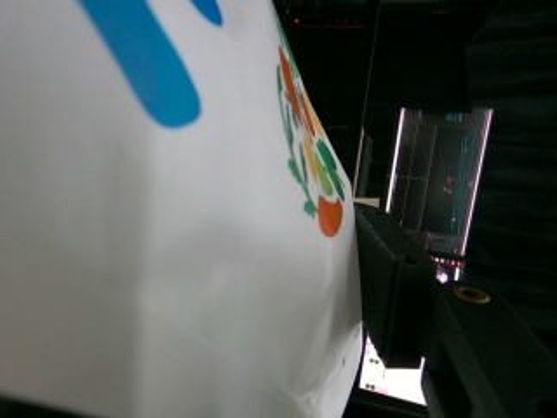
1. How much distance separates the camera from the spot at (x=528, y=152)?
Looks like 1.60 meters.
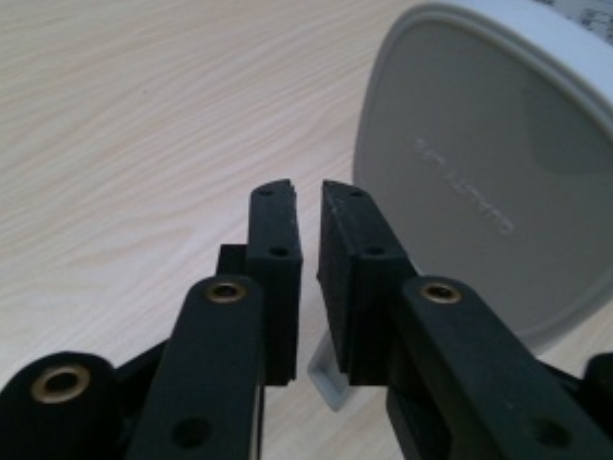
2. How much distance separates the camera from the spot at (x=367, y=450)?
Looks like 0.21 meters.
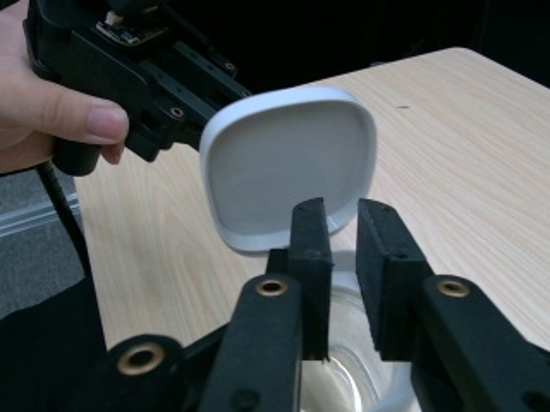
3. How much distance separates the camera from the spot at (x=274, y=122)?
Looks like 0.14 meters.
